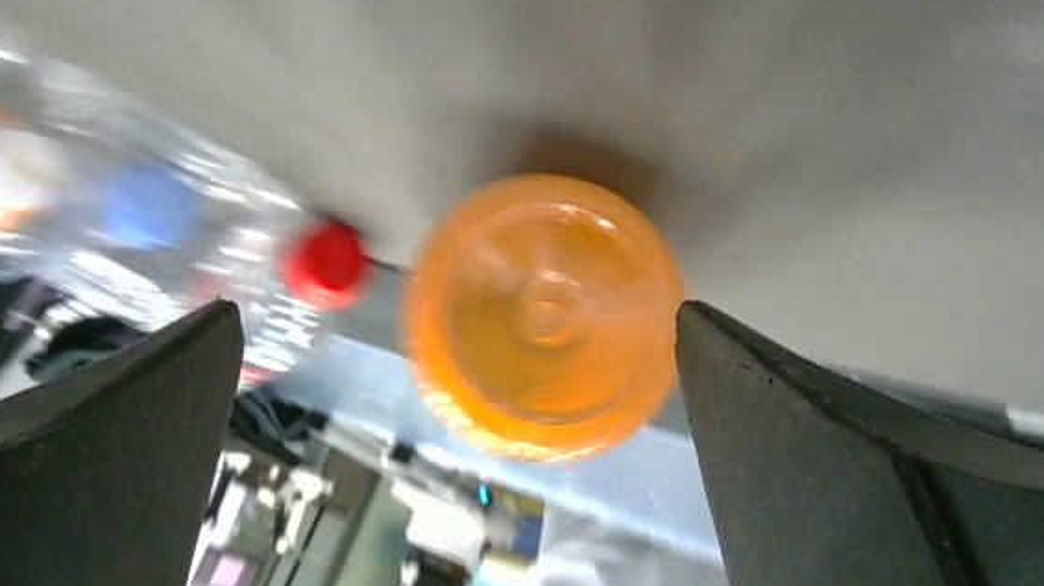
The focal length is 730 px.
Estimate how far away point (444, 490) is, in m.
0.906
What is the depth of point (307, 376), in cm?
63.2
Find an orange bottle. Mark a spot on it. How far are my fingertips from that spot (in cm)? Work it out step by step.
Where the fingertips would meet: at (458, 315), depth ≈ 14.9 cm
Orange bottle: at (544, 293), depth ≈ 17.1 cm
Ahead = object depth - fingertip depth = 17.1 - 14.9 = 2.2 cm
Right of the fingertips ≈ 2.0 cm
Down from the fingertips ≈ -0.2 cm
Straight-line distance = √(ahead² + right² + down²) = √(2.2² + 2.0² + (-0.2)²) = 3.0 cm
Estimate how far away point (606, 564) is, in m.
0.919
